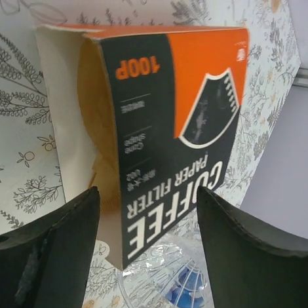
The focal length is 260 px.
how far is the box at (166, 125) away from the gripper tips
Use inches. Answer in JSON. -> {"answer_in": 1.6}
